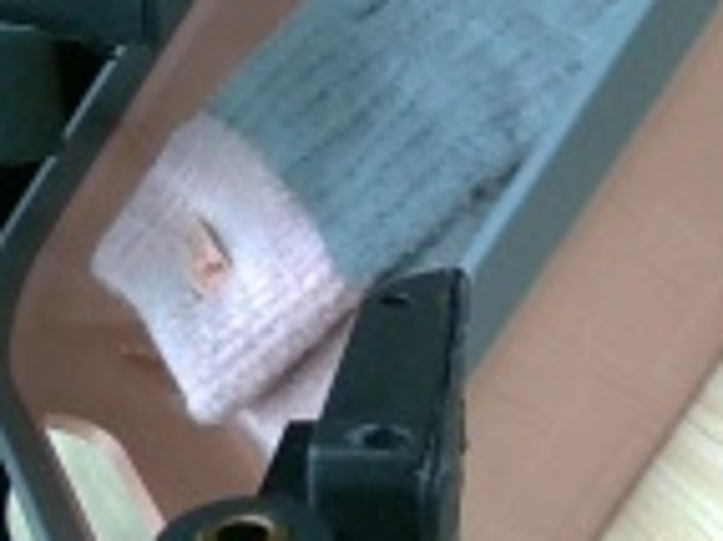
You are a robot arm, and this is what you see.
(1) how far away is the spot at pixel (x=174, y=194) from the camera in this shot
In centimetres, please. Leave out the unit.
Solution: 29
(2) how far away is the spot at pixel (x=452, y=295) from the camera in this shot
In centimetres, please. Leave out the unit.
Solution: 10
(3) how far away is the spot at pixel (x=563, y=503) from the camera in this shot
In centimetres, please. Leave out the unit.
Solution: 24
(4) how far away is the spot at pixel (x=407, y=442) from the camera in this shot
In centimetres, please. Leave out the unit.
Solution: 7
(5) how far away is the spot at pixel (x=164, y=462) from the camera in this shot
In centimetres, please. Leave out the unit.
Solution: 34
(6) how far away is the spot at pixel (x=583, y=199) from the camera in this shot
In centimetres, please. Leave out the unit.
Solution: 19
